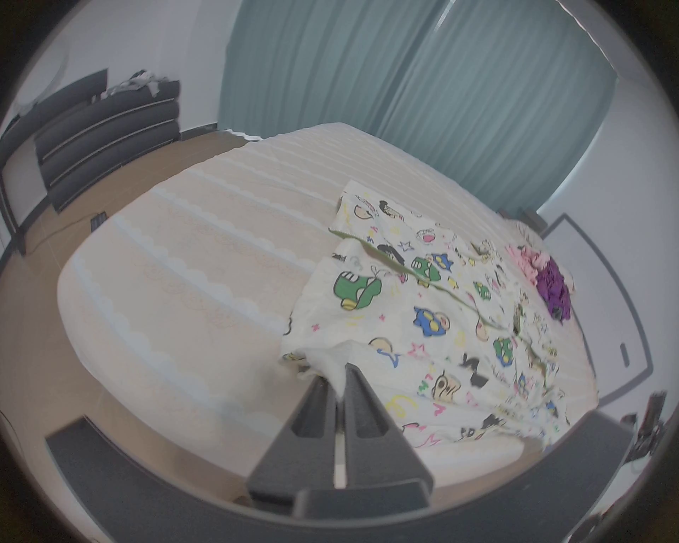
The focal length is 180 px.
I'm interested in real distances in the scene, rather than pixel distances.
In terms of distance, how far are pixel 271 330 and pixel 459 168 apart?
5.958 ft

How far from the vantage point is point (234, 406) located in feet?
0.33

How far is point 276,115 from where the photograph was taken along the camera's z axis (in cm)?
134.4

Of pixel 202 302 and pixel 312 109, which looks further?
pixel 312 109

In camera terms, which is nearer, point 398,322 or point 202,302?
point 202,302

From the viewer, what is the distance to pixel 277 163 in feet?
1.14

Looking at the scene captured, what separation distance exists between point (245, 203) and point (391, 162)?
0.66 metres

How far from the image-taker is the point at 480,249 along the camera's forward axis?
42.5 centimetres

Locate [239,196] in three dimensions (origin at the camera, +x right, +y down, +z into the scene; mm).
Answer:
(-149, -113, 243)

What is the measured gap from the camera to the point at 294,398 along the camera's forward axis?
0.12 m

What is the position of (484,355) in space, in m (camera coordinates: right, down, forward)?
(0.200, 0.116, 0.198)

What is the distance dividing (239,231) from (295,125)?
1779mm

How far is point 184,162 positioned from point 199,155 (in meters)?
0.18

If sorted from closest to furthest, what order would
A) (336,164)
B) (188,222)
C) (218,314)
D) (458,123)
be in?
(218,314) < (188,222) < (336,164) < (458,123)

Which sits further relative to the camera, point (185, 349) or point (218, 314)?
point (218, 314)

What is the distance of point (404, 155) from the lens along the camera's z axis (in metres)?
0.92

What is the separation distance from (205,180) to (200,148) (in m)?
1.68

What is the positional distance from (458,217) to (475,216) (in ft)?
0.71

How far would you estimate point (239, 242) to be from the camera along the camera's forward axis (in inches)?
7.55

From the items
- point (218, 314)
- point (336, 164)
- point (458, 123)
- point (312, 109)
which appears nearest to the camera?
point (218, 314)

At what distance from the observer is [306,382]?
12.8cm

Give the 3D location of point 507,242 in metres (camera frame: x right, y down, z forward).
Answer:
(0.805, -0.139, 0.680)

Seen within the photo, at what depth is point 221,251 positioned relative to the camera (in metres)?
0.18
